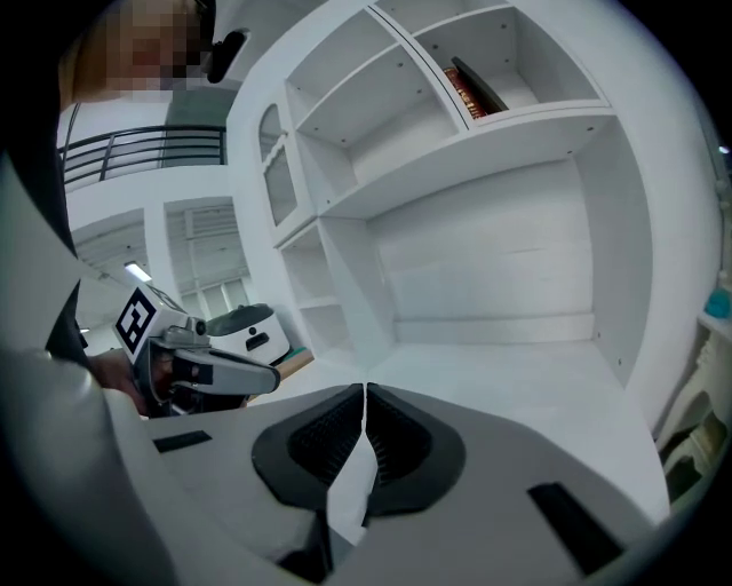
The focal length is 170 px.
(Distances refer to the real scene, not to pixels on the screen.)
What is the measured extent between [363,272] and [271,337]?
2.707ft

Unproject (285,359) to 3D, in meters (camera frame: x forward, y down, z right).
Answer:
(1.033, 0.426, -0.522)

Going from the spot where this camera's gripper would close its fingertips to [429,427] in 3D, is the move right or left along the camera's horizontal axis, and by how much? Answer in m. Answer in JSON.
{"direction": "right", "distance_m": 0.033}

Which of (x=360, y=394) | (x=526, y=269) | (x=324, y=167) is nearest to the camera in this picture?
(x=360, y=394)

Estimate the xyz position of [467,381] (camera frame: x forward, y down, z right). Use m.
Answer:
(0.368, 0.216, 0.253)

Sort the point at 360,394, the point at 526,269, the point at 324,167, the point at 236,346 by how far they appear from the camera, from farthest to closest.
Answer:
the point at 236,346, the point at 324,167, the point at 526,269, the point at 360,394

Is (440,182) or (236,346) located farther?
(236,346)

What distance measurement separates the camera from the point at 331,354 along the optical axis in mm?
726

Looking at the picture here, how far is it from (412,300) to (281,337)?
2.964ft

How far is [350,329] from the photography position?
0.517m

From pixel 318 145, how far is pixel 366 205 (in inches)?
11.44

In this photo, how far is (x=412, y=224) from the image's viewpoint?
55.1cm

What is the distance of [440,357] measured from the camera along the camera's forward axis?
1.659 feet

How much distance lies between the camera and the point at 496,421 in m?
0.054

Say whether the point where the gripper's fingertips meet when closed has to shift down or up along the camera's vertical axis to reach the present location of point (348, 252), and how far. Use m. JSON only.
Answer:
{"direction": "up", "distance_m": 0.188}

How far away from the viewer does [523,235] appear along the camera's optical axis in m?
0.364

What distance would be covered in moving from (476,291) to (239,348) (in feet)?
3.914

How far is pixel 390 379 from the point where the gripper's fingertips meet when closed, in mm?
423

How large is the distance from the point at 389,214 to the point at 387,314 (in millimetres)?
375

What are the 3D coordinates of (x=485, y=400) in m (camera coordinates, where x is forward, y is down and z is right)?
(0.296, 0.227, 0.259)

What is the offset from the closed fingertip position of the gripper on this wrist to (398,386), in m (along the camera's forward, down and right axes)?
(0.326, 0.195, 0.097)

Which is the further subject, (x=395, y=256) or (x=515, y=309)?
(x=395, y=256)

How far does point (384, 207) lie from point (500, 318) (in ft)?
1.672

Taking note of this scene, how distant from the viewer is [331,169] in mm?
506

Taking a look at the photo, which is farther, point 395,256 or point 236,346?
point 236,346

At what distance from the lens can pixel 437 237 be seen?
0.515 metres

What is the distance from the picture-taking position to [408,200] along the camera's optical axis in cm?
51.1
